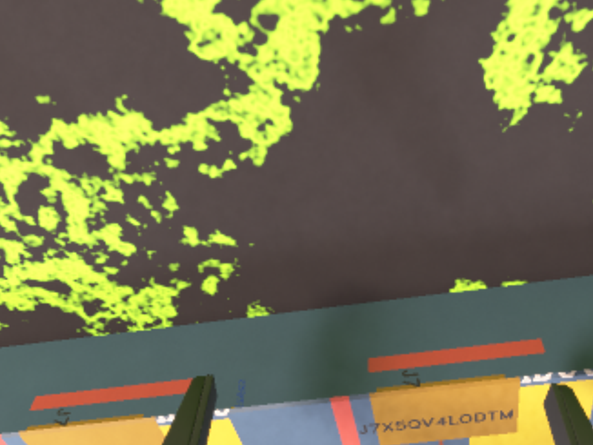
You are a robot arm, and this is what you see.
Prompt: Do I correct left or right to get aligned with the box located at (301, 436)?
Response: Left

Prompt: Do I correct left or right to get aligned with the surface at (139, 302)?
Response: Left

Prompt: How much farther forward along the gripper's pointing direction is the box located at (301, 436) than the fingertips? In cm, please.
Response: ~0.9 centimeters

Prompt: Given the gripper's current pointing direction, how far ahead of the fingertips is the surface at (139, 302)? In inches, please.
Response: ~1.6 inches

